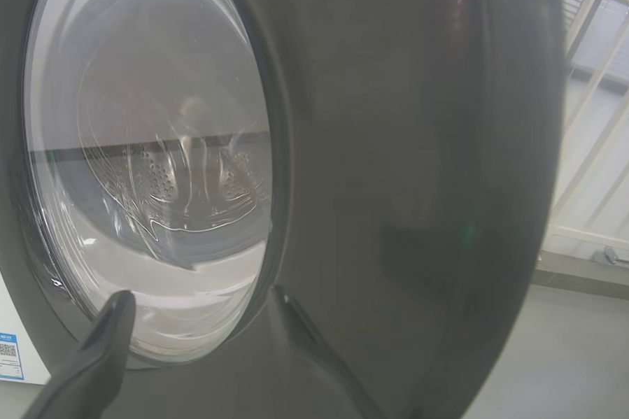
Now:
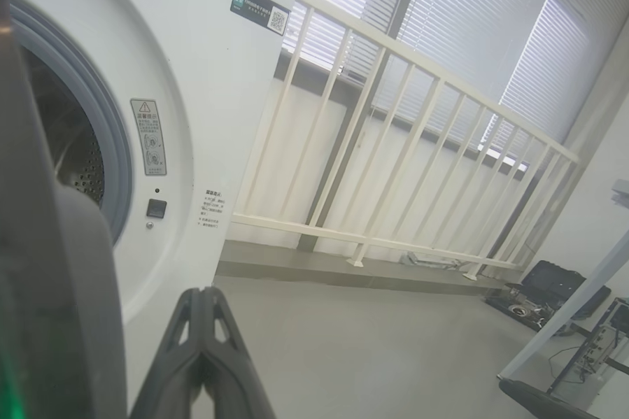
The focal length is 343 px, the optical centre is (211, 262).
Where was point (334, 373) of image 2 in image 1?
[495, 371]
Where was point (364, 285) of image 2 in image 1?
[539, 282]
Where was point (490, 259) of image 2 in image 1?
out of view
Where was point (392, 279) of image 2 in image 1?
[580, 278]
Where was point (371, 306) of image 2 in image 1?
[547, 307]
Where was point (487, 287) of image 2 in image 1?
out of view
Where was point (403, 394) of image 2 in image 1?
[583, 409]
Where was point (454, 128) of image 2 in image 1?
out of view
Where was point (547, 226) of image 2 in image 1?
out of view
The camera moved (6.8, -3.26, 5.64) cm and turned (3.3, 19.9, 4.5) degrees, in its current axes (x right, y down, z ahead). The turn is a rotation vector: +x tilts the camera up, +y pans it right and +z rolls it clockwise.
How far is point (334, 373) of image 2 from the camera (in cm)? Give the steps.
Same point in image 1: (495, 371)
Lens distortion: too large to triangulate
Depth ≈ 103.6 cm
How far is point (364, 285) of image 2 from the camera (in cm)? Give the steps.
Same point in image 1: (539, 282)
Lens distortion: too large to triangulate
Depth ≈ 173.6 cm
